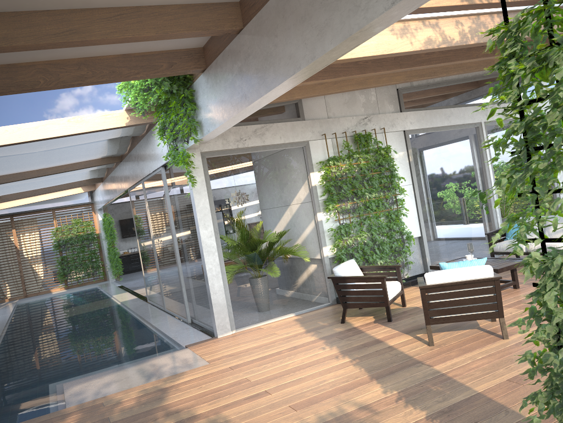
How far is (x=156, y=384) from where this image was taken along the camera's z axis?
536cm

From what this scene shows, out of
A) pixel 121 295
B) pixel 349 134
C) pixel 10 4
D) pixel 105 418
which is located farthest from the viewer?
pixel 121 295

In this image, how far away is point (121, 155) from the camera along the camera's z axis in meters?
11.8

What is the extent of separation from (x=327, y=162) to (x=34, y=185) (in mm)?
9703

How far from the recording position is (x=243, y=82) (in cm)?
478

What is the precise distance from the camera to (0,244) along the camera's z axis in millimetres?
17998

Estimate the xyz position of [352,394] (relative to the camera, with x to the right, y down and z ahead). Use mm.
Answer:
(610, 1567, 4178)

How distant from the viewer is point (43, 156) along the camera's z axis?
31.8 feet

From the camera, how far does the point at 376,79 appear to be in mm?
7846

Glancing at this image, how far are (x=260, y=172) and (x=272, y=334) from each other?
94.8 inches

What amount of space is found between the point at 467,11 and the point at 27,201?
15470 mm

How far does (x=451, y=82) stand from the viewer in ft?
30.4

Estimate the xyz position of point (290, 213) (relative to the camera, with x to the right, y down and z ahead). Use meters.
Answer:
(0.14, 0.04, 7.62)

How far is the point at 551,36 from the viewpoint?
2109 millimetres

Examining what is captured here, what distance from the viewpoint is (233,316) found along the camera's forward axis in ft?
23.3

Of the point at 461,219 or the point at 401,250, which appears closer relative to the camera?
the point at 401,250

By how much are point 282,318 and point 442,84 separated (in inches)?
209

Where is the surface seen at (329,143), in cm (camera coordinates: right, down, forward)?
(78, -111, 799)

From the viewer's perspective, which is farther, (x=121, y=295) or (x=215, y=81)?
(x=121, y=295)

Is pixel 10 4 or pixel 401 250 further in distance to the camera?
pixel 401 250

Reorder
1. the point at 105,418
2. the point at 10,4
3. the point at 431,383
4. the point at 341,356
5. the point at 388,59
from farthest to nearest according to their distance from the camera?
the point at 388,59
the point at 341,356
the point at 105,418
the point at 431,383
the point at 10,4

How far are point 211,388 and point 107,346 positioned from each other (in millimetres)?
3791

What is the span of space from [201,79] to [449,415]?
173 inches
